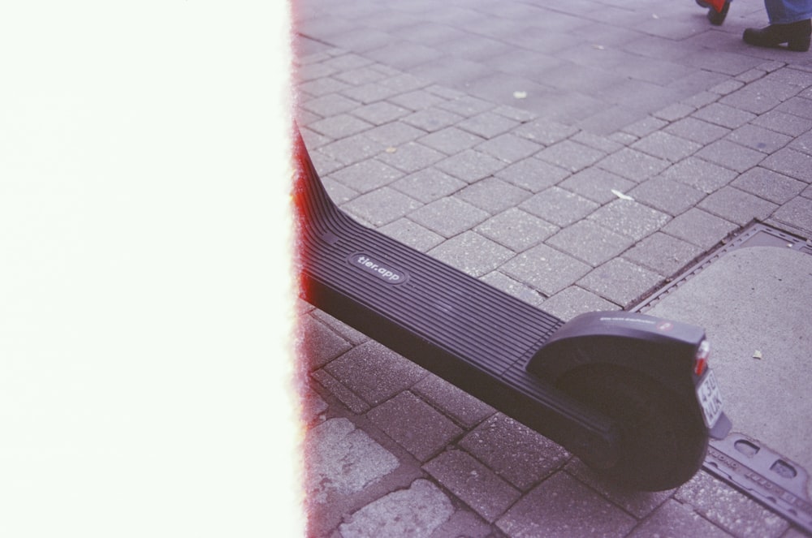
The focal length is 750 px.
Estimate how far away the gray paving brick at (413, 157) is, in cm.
425.0
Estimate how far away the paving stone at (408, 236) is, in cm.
353.7
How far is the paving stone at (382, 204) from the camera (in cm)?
377.3
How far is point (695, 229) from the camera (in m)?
3.572
